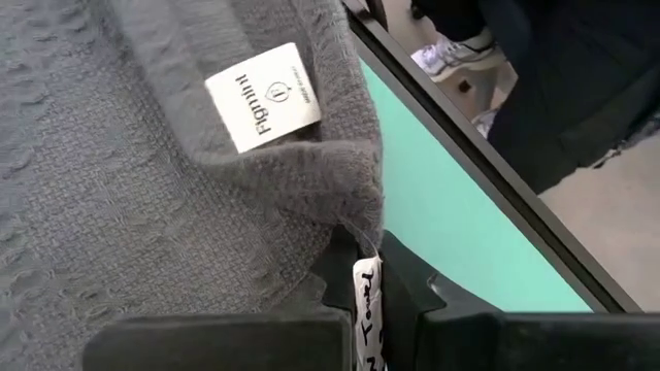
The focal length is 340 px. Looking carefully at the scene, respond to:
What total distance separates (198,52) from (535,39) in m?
0.617

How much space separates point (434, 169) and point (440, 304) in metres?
0.075

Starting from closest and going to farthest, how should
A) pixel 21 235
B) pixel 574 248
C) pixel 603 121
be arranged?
pixel 21 235
pixel 574 248
pixel 603 121

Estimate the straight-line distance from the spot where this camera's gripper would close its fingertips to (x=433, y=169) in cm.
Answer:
4.3

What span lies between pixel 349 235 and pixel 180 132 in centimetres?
6.4

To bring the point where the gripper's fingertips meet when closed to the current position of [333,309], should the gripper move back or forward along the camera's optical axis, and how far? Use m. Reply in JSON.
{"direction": "back", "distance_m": 0.051}

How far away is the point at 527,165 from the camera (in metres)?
0.521

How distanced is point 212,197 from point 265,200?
0.017 m

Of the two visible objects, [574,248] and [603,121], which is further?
[603,121]

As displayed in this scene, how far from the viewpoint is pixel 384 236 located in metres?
0.100

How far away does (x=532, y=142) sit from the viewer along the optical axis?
504mm

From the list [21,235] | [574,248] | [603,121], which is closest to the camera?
[21,235]

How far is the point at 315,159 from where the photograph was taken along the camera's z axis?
97mm

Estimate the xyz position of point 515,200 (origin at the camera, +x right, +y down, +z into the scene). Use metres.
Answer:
(0.073, 0.005, 0.133)

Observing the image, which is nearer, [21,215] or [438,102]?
[21,215]

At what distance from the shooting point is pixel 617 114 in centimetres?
45.0

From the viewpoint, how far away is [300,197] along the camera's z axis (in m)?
0.105

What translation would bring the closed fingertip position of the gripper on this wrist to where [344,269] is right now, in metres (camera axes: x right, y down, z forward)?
(-0.007, -0.001, -0.034)

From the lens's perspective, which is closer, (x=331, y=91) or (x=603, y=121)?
(x=331, y=91)

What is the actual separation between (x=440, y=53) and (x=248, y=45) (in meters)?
0.827

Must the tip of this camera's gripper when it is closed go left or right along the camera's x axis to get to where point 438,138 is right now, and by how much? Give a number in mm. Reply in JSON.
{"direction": "right", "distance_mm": 32}

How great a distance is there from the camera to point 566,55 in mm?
477

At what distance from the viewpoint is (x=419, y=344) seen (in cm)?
5.9

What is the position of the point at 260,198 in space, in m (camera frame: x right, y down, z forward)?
(-0.024, 0.003, 0.109)

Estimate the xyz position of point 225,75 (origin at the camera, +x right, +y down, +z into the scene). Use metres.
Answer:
(-0.036, -0.037, 0.110)

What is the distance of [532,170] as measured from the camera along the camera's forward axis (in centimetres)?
52.1
